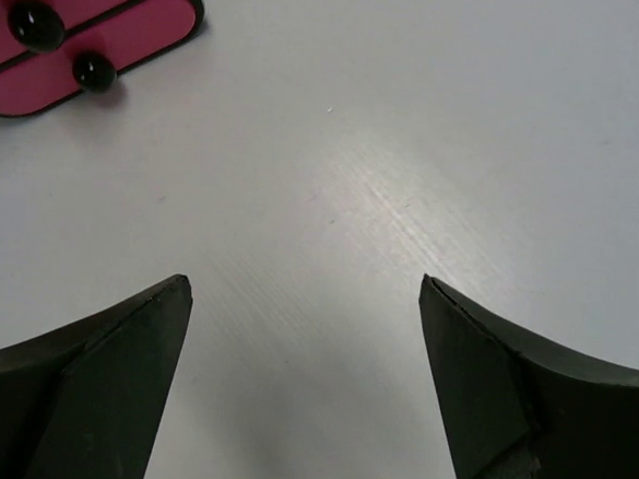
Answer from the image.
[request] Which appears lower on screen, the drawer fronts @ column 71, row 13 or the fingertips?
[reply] The fingertips.
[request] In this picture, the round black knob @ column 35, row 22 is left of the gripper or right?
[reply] Left.
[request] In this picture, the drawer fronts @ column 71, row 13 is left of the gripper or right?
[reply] Left.
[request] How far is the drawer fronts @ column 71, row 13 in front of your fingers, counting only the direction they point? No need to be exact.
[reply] 21 cm.
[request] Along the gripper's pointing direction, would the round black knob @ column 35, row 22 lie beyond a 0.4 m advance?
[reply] No.
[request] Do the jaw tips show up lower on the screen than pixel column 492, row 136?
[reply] Yes.
